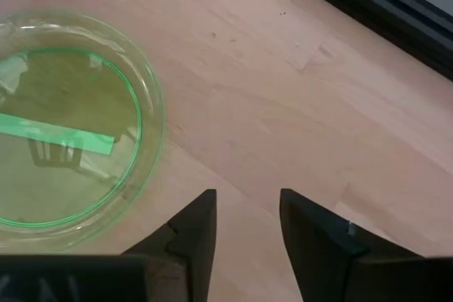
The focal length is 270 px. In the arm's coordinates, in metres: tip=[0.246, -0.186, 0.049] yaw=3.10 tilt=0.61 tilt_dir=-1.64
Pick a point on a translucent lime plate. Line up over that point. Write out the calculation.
Translucent lime plate: pixel (44, 133)
Going straight down, the gripper lands at: (236, 206)
Offset right in the image ≈ -0.125 m
Offset up in the image ≈ 0.045 m
Image right, in the arm's axes = (cos(yaw), sin(yaw)) = (cos(3.10), sin(3.10)) = (-0.999, 0.042)
Image up, in the arm's axes = (-sin(yaw), cos(yaw)) = (-0.042, -0.999)
Move = offset right · image right + offset up · image up = -0.125 · (-0.999, 0.042) + 0.045 · (-0.042, -0.999) = (0.123, -0.050) m
New position = tip + move = (0.246, -0.186) + (0.123, -0.050) = (0.369, -0.236) m
Length of the move = √(0.123² + (-0.050)²) = 0.133 m
Already lined up (within 0.02 m)? 0.133 ≥ 0.02, so no
